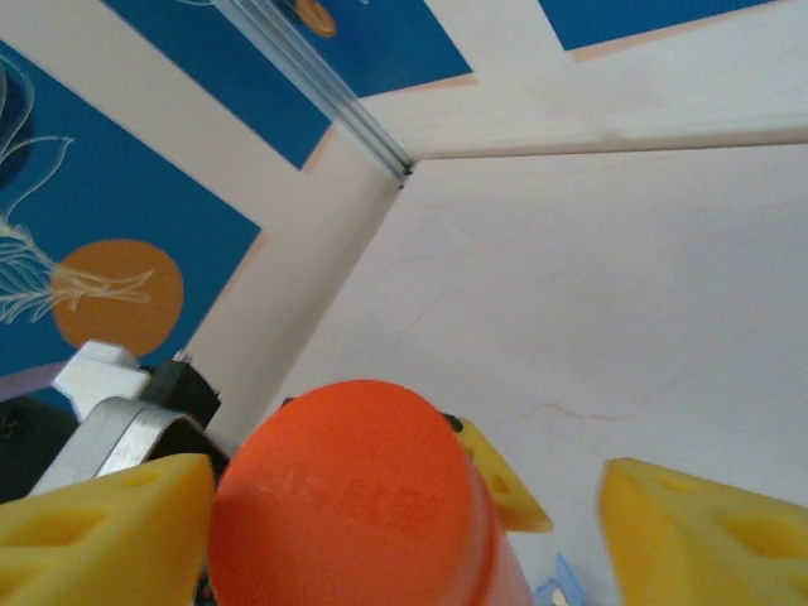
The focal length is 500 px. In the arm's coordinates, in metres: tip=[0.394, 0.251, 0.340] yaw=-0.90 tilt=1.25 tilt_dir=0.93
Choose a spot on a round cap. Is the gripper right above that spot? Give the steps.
Round cap: at (341, 493)
Going straight down, the gripper lands at: (408, 480)
Gap right in the image ≈ -0.005 m
Gap up in the image ≈ -0.005 m
Image right, in the arm's axes = (cos(yaw), sin(yaw)) = (cos(-0.90), sin(-0.90)) = (0.622, -0.783)
Image up, in the arm's axes = (-sin(yaw), cos(yaw)) = (0.783, 0.622)
Move = gap right × image right + gap up × image up = -0.005 × (0.622, -0.783) + (-0.005) × (0.783, 0.622) = (-0.007, 0.001) m
New position = tip + move = (0.394, 0.251) + (-0.007, 0.001) = (0.387, 0.252) m
Length of the move = √((-0.007)² + 0.001²) = 0.007 m
Lined up (within 0.02 m)? 0.007 < 0.02, so yes
